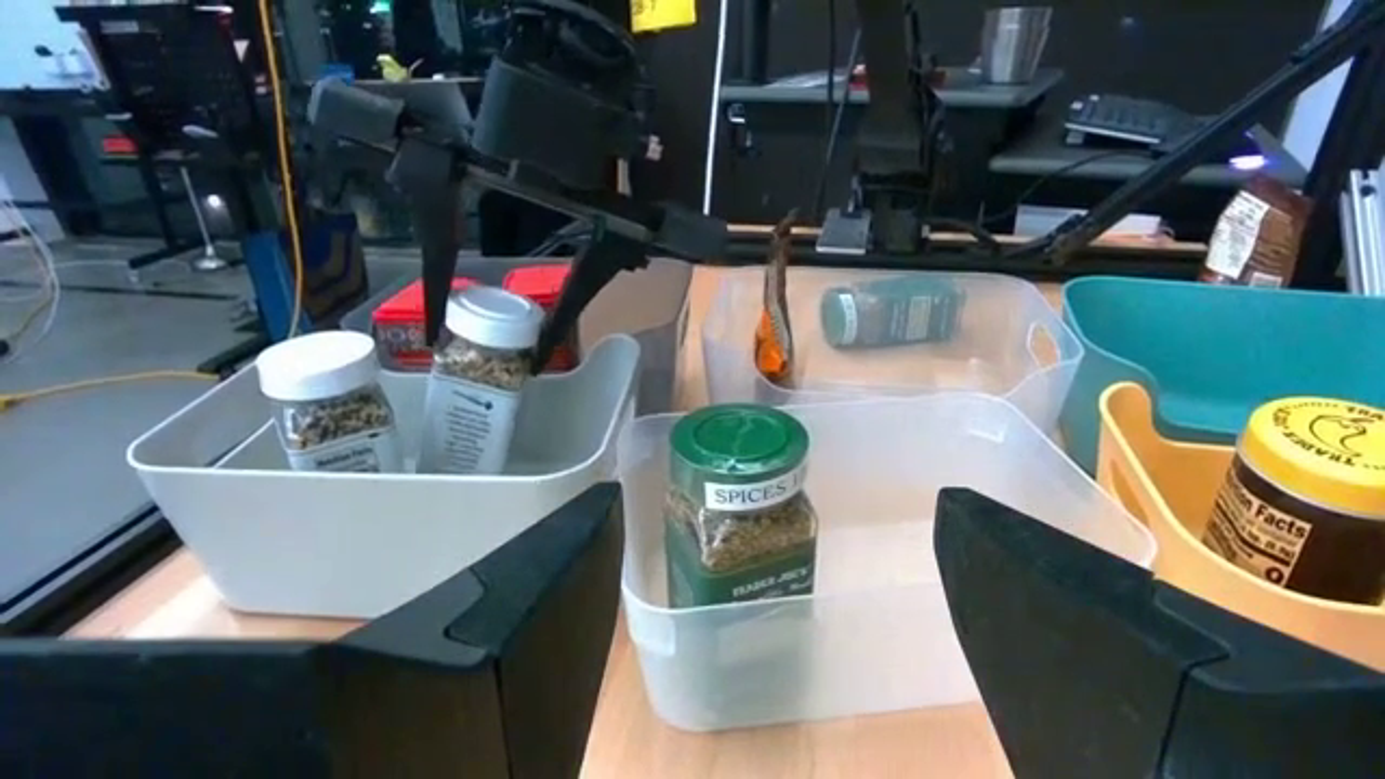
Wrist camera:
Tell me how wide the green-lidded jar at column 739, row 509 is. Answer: ~45 mm
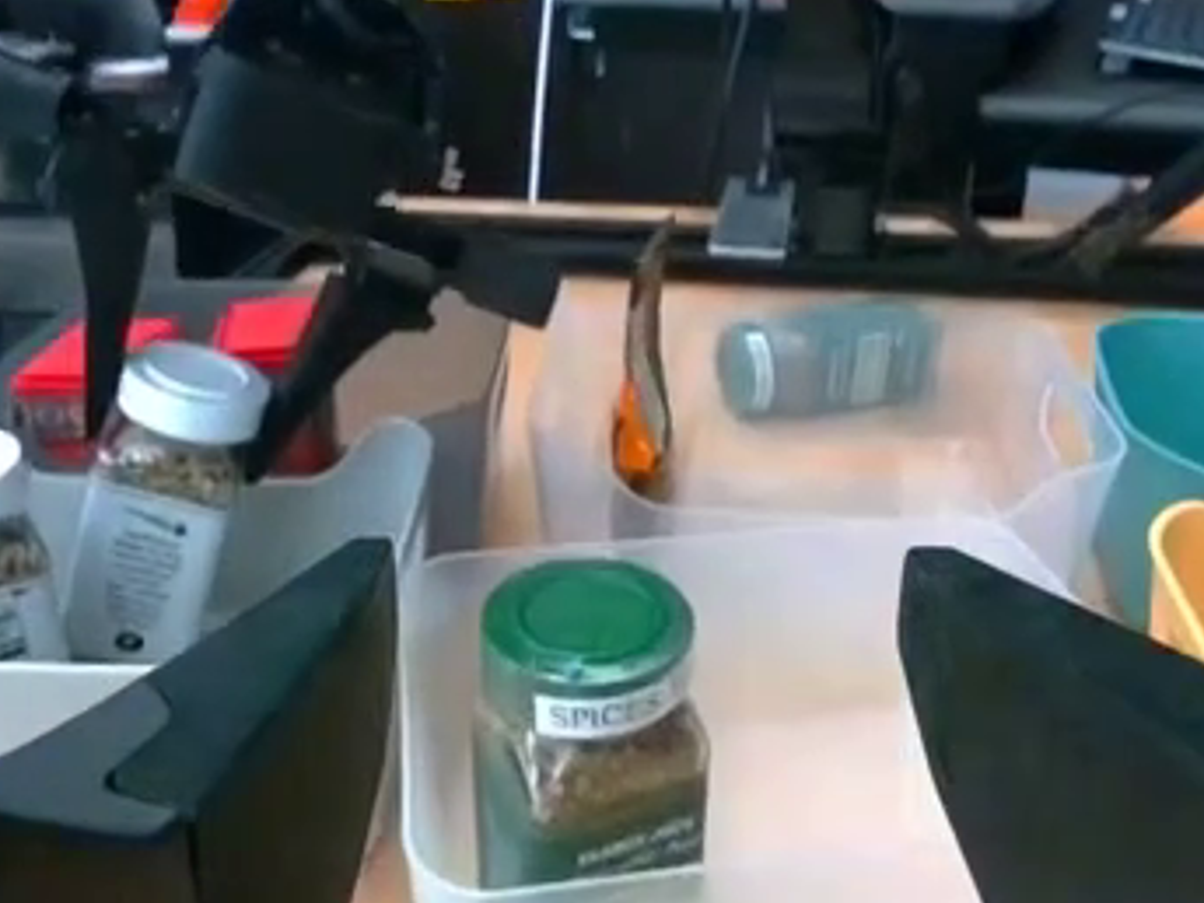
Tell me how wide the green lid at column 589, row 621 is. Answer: ~43 mm
